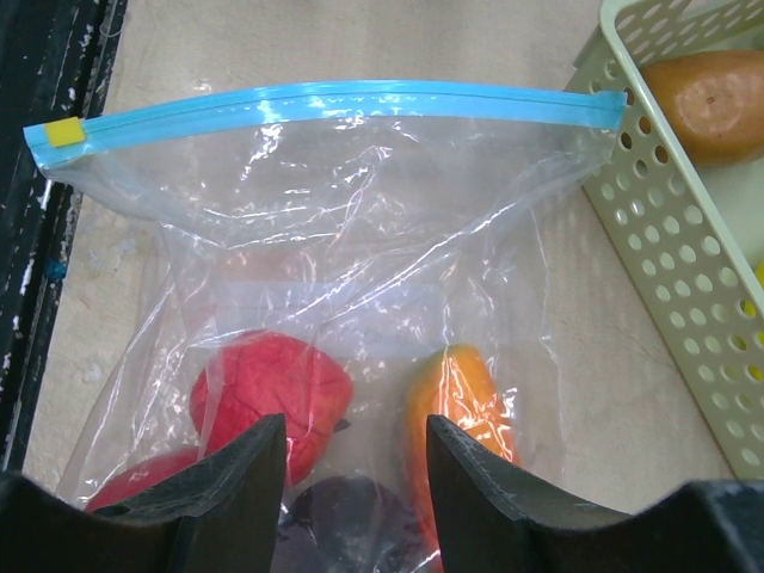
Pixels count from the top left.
If the image is given a quarter turn clockwise, would the brown fruit at (732, 94) end up above or below the red fruit at (275, 376)?
below
Panning a tight window horizontally from the red fruit at (275, 376) toward the brown fruit at (732, 94): is that a pan to the left or right?
right
Scanning this photo from bottom to top, which of the red fruit at (275, 376) or the brown fruit at (732, 94) do you reach last?
the brown fruit
